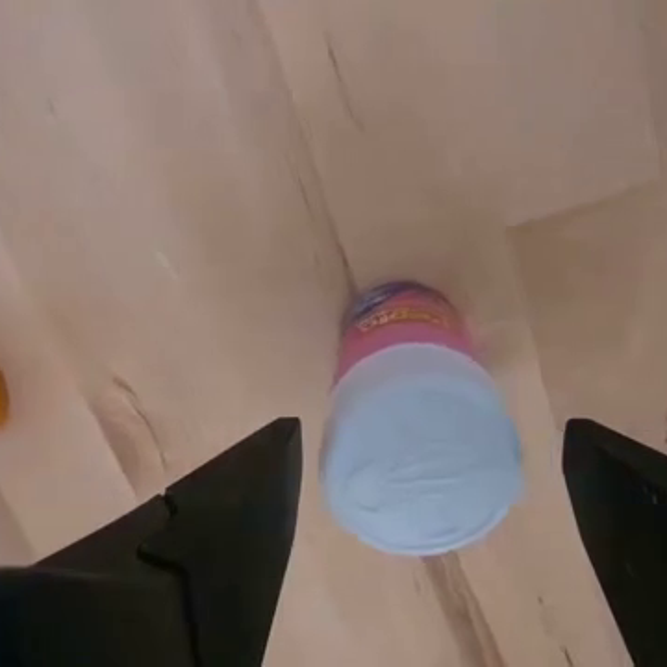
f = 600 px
<question>The white cap at (421, 471) less wide than 0.62 inches? True or false?</question>
<answer>false</answer>
